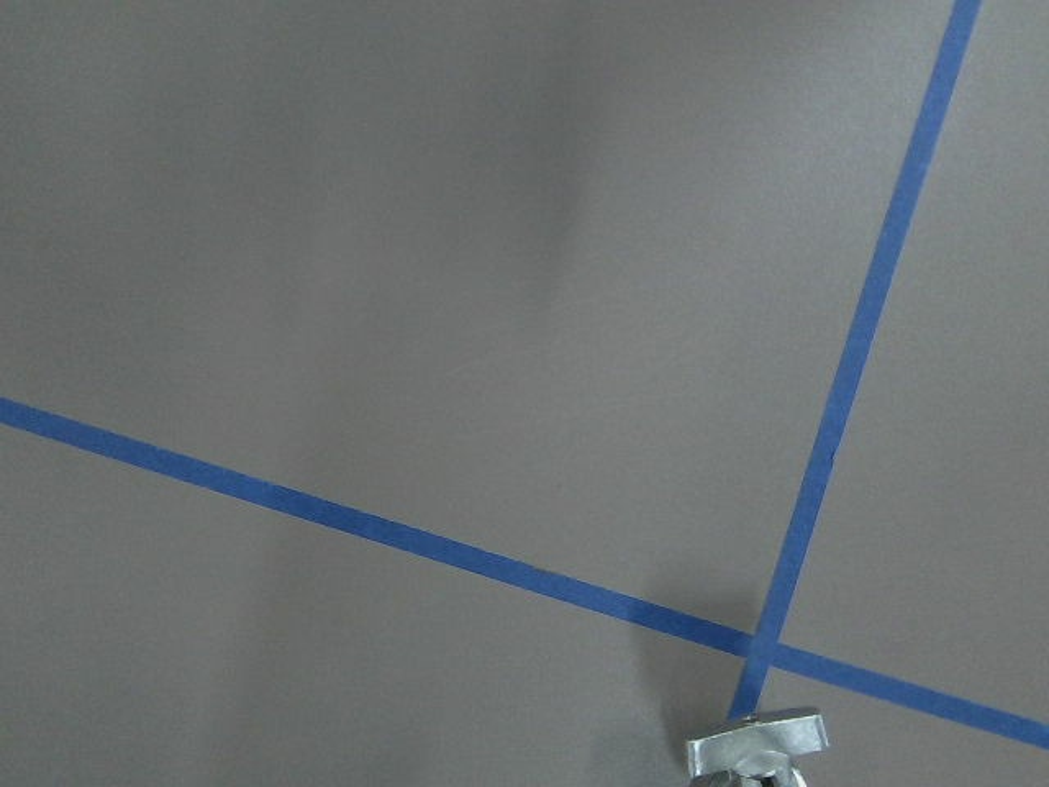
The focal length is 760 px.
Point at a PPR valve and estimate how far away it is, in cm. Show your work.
Location: (748, 753)
Edges: (687, 747), (825, 747)
Size in pixels = 825 - 687 = 138 px
Actual size ≈ 4.9 cm
Depth = focal length · actual size / size in pixels = 760 · 4.9 / 138 = 27.0 cm
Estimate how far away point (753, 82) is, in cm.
30.3
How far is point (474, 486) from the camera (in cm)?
31.0
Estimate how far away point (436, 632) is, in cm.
31.2
